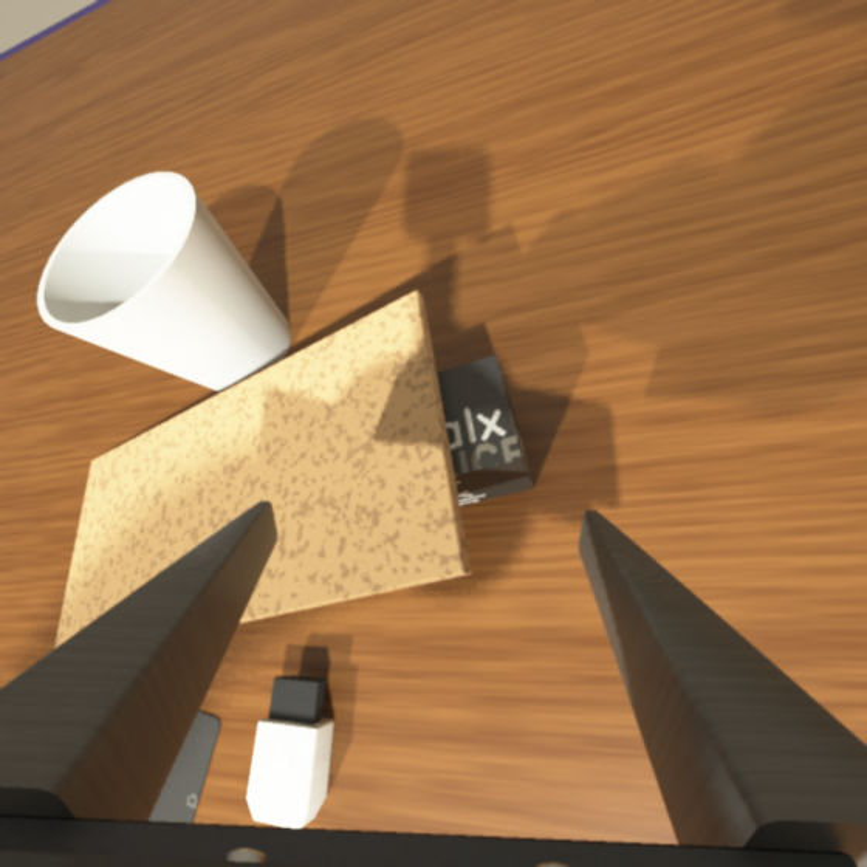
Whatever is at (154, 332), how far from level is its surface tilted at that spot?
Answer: 82°
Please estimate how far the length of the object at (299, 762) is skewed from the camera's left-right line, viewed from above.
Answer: 88°
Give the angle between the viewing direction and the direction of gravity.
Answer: 28°
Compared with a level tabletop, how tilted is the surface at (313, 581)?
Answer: 11°
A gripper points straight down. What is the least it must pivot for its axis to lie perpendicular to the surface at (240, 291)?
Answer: 81°
